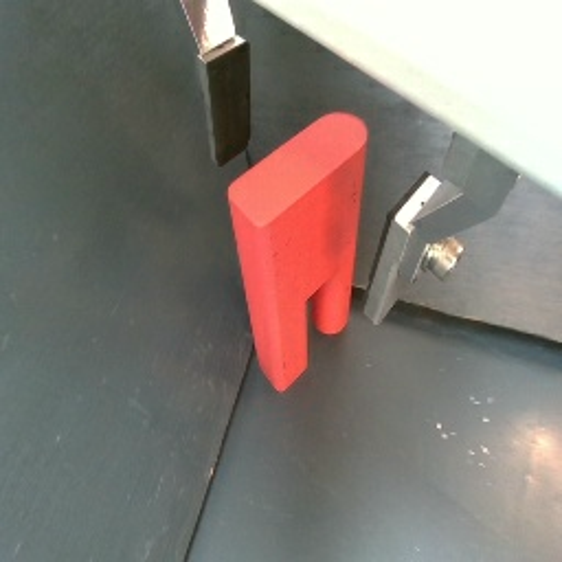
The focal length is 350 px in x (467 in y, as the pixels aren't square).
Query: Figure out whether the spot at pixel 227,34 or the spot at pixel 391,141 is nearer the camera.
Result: the spot at pixel 227,34
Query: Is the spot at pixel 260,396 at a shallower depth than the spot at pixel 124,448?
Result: no
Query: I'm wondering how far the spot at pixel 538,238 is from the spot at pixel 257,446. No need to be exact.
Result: 0.18 m
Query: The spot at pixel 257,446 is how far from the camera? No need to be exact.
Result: 0.19 m
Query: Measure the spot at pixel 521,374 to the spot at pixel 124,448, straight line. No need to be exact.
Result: 0.21 m
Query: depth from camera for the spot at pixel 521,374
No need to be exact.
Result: 0.19 m
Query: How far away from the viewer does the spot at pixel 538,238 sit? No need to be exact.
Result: 0.19 m
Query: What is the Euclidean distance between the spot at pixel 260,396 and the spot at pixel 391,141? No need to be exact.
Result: 0.14 m
